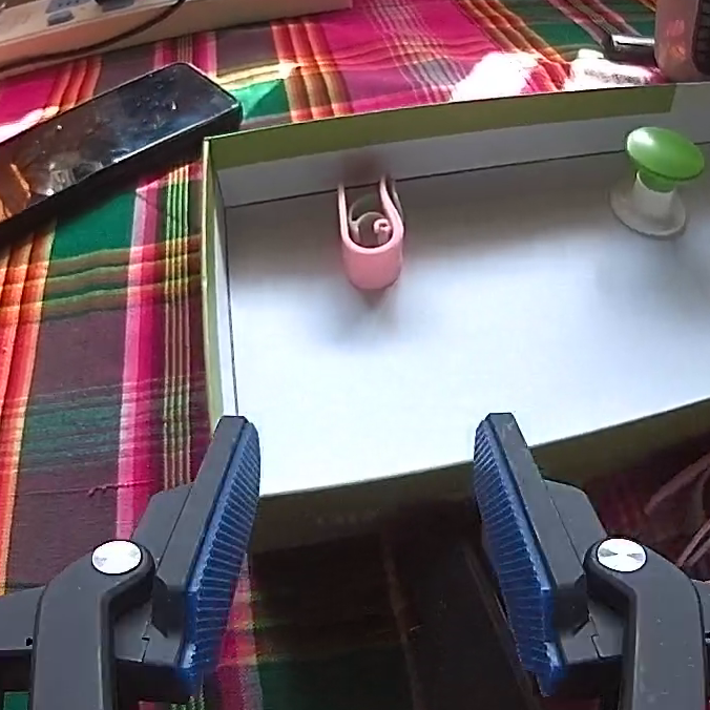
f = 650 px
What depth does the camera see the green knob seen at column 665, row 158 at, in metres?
Roughly 0.221 m from the viewpoint.
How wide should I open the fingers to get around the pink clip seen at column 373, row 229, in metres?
Something like 0.023 m.
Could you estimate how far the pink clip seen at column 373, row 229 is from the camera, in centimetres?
23.0 cm from the camera.
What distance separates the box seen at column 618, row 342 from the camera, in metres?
About 0.203 m.
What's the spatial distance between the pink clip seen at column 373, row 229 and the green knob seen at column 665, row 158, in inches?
4.4 in
